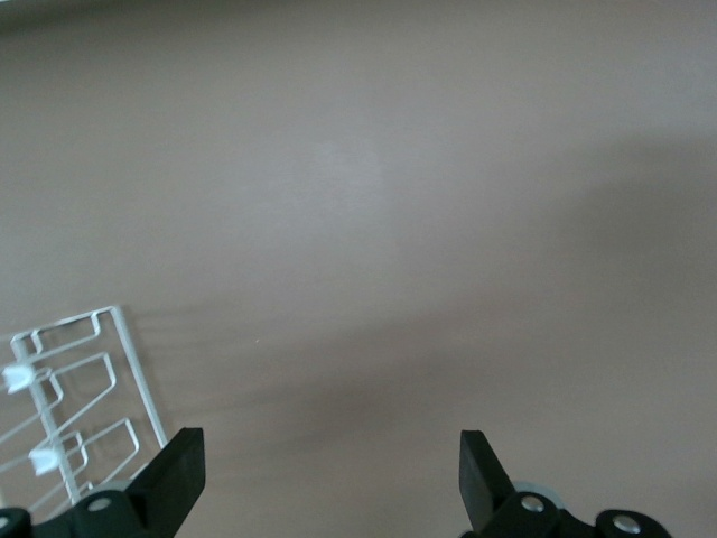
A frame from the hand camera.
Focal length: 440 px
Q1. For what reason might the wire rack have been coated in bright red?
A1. The wire rack is white, not bright red.

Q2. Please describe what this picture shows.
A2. The picture shows a plain greyish-beige surface with soft shadows, part of a white wire rack, and two black gripper fingers along the bottom edge.

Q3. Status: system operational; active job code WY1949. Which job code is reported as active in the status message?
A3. WY1949

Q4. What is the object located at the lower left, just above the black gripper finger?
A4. It is a wire rack, only part of which is in view.

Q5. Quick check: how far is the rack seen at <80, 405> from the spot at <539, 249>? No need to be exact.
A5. Best guess: 61 centimetres.

